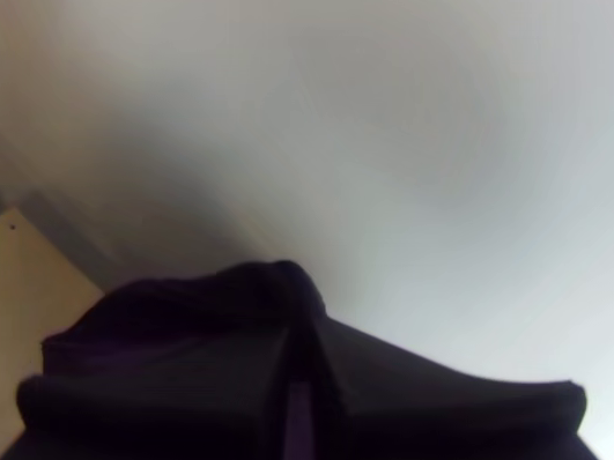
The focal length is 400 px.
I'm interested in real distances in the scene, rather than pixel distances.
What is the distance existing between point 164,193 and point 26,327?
259mm

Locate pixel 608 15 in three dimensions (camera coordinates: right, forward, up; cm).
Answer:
(34.9, 30.9, 24.3)

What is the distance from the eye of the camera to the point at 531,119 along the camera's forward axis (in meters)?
0.39

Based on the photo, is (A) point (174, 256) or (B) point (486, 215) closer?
(B) point (486, 215)

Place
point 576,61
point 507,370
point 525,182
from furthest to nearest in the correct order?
point 507,370 > point 525,182 > point 576,61

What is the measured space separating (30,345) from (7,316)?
43mm

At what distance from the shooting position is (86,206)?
553 millimetres

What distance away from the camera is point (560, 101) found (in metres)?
0.38

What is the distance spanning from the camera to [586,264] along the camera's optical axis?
0.47m

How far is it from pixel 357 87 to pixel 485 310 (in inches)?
14.24

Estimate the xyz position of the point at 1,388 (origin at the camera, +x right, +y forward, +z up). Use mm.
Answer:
(-311, 295, -166)

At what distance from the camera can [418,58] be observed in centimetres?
38.7

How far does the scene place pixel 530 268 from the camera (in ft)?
1.60

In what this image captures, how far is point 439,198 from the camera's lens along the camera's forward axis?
1.516 feet

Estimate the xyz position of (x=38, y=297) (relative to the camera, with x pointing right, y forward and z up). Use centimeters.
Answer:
(-32.0, 39.5, -8.3)

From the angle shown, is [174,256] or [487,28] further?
[174,256]

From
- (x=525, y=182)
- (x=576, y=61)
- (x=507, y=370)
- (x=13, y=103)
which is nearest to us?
(x=576, y=61)

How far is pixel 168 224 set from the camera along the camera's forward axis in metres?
0.54

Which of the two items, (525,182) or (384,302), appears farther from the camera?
(384,302)

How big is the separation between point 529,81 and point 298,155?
0.933 ft

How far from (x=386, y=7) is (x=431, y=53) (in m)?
0.07

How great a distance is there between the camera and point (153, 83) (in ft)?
1.47

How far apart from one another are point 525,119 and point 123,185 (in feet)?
1.75
